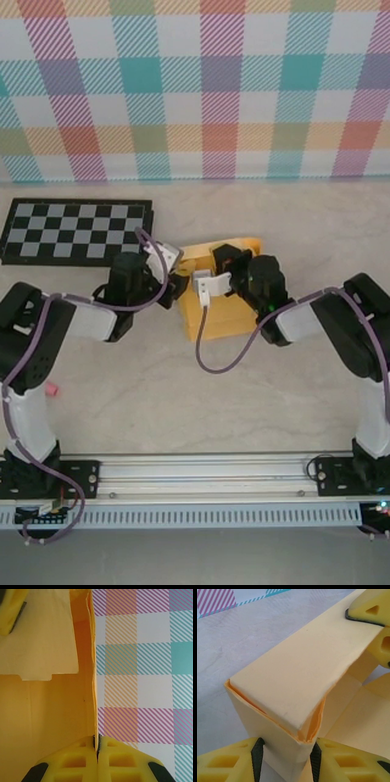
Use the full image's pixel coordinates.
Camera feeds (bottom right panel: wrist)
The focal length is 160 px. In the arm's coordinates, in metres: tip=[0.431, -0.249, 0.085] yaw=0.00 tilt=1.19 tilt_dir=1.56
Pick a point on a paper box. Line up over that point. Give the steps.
Paper box: pixel (295, 681)
Going straight down, the gripper lands at: (286, 745)
Gap right in the picture ~ 0.003 m
Gap up in the picture ~ 0.007 m
Picture right, in the arm's axes = (cos(yaw), sin(yaw)) = (cos(0.00), sin(0.00)) = (1.000, 0.000)
Picture up, in the arm's axes = (-sin(yaw), cos(yaw)) = (0.000, 1.000)
Move = gap right * picture right + gap up * picture up = 0.003 * (1.000, 0.000) + 0.007 * (0.000, 1.000) = (0.003, 0.007) m
Target = tip + move = (0.431, -0.249) + (0.003, 0.007) = (0.434, -0.242) m
Distance to move = sqrt(0.003**2 + 0.007**2) = 0.008 m
Lined up before the move (within 0.02 m)? 0.008 < 0.02, so yes
